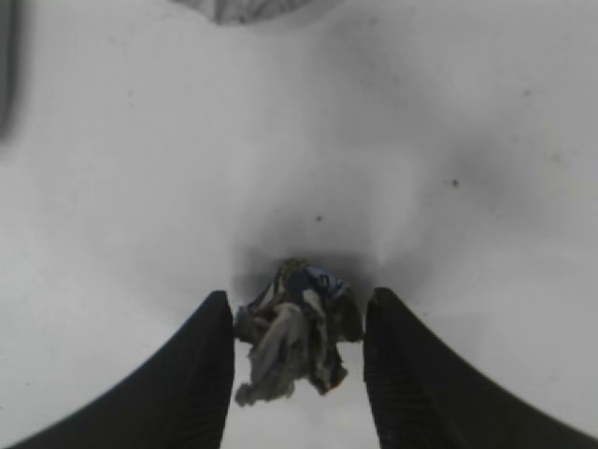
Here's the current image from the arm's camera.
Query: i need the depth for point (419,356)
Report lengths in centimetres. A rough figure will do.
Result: Around 8 cm.
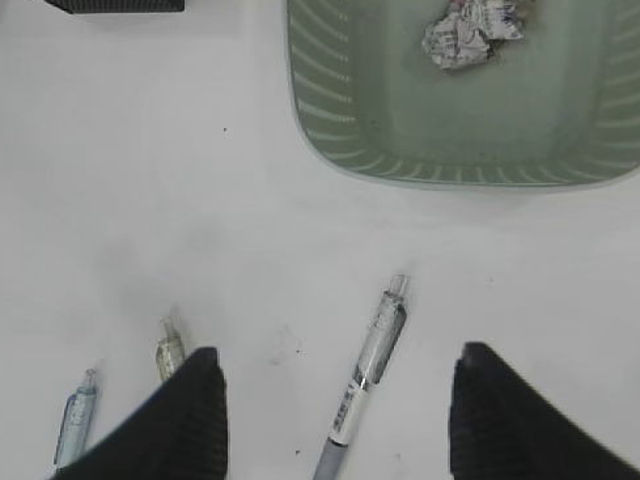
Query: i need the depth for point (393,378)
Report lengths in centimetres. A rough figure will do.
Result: Around 34 cm.
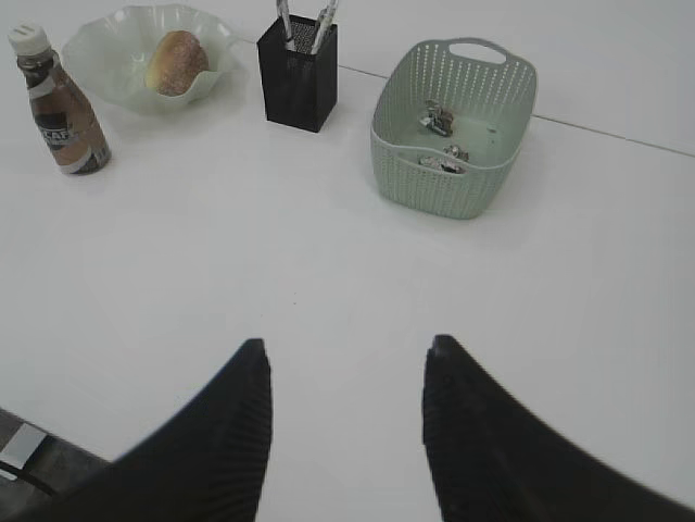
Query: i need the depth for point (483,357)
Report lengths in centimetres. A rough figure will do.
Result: Around 47 cm.
